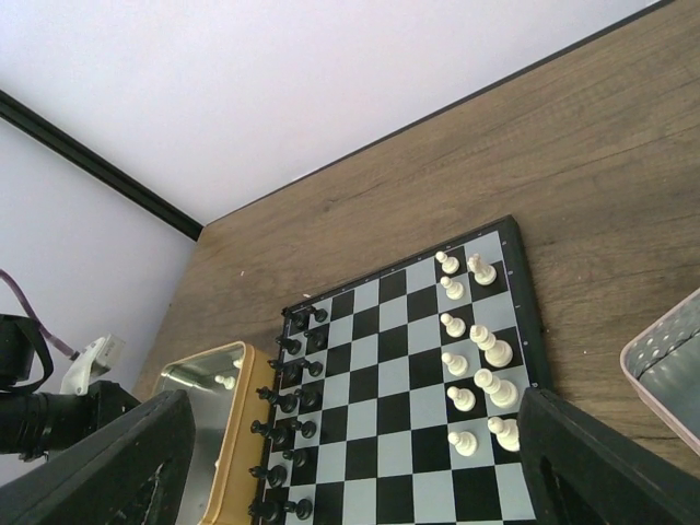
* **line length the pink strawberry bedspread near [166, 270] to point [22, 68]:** Not in the image
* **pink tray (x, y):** [669, 361]
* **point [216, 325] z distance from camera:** 64.7 centimetres
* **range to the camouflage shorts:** Camouflage shorts not found
